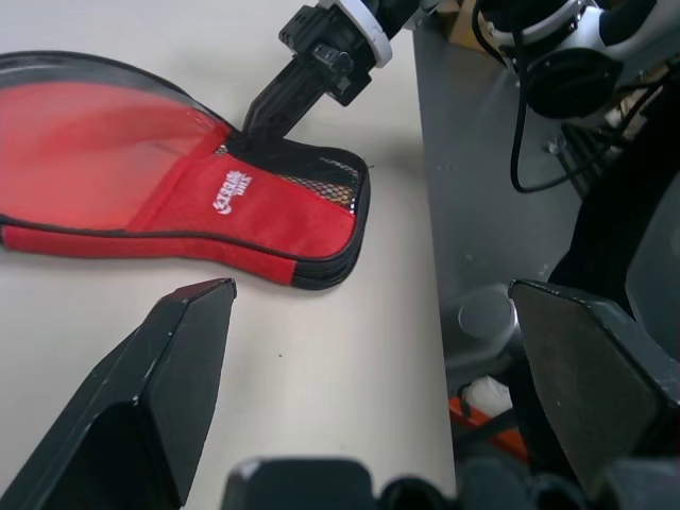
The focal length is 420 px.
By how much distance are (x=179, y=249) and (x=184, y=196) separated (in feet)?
0.11

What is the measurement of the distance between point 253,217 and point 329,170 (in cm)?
7.1

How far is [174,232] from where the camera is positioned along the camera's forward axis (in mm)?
224

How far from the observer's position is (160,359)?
6.3 cm

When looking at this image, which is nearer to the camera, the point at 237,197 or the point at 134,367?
the point at 134,367

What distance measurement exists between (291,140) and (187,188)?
8.9 cm

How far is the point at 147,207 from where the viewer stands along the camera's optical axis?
0.23 metres

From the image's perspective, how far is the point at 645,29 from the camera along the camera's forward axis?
25.4 cm

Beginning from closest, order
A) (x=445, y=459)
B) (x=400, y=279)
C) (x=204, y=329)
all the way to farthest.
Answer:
1. (x=204, y=329)
2. (x=445, y=459)
3. (x=400, y=279)

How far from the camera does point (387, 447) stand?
0.650ft

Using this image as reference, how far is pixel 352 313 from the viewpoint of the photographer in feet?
0.80

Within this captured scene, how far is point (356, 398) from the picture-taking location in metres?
0.21

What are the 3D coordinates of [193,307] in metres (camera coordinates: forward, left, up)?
(0.077, 0.028, -0.009)

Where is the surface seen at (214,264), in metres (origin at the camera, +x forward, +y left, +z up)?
(0.239, 0.074, -0.003)

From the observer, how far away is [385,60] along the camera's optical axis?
26.1 centimetres

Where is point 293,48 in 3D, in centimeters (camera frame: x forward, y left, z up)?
(25.5, 3.0, 13.0)

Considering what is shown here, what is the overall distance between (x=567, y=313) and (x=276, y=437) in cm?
15.0

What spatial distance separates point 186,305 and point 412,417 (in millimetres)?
167

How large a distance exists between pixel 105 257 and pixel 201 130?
106 millimetres

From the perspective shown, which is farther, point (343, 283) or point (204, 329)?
point (343, 283)

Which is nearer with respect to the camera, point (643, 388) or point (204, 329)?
point (643, 388)

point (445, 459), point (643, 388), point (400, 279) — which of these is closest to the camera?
point (643, 388)

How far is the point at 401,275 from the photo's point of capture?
0.27 meters
